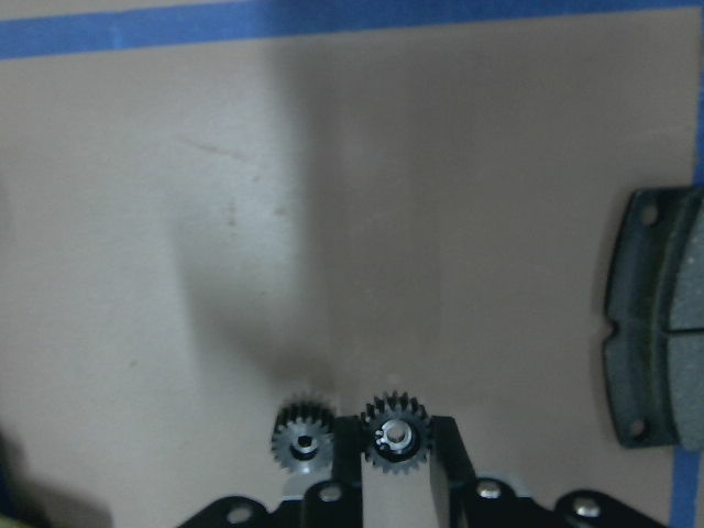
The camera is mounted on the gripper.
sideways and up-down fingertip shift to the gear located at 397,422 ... 0 millimeters right, 13 millimeters up
